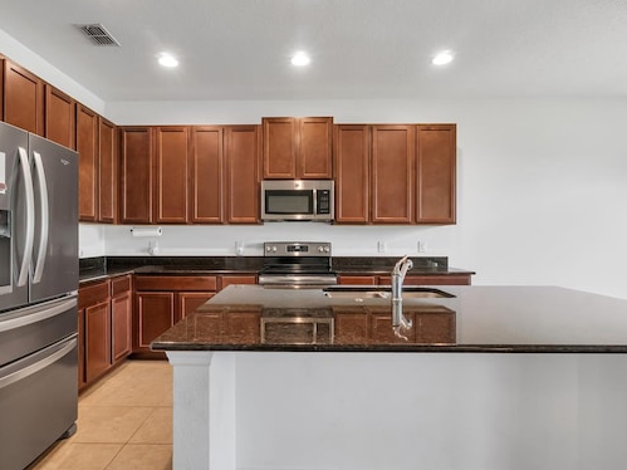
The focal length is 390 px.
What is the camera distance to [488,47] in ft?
10.2

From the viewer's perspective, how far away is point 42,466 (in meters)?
2.09

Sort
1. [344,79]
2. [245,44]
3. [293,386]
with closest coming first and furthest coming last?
1. [293,386]
2. [245,44]
3. [344,79]

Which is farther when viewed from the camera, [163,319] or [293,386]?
[163,319]

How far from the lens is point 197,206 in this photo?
4012 millimetres

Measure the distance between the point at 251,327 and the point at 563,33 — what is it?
3.11 meters

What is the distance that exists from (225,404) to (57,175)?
167 centimetres

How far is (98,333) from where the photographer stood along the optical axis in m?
3.11

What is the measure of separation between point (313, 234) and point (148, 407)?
91.6 inches

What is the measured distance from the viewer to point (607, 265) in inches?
175

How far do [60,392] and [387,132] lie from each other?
11.3 ft

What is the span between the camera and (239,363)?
1.74 metres

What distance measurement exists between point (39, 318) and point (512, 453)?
2.40 metres

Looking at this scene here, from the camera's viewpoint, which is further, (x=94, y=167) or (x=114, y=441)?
(x=94, y=167)

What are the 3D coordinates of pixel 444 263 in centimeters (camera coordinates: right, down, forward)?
(143, 31, 440)

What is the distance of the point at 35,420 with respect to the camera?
2.03m

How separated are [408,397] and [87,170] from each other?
3.14 metres

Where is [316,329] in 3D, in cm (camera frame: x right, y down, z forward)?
(1, 32, 134)

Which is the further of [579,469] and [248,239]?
[248,239]

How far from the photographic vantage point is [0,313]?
1.80m

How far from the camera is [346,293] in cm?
226

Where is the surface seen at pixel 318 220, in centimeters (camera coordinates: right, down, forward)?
(5, -15, 416)

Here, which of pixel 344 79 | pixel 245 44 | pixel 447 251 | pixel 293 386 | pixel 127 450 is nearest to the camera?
pixel 293 386
